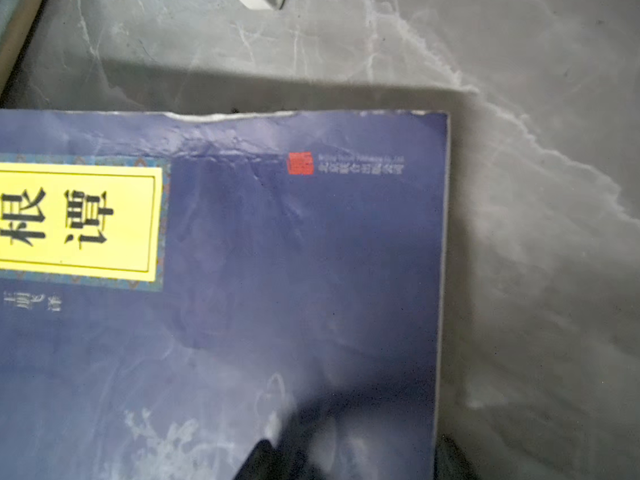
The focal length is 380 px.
Turned upside down by a half turn, would the image show the navy book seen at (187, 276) in its right half?
=> Yes
If this photo were rotated a quarter turn anticlockwise, which part would the navy book end up in, bottom or top?
=> Bottom
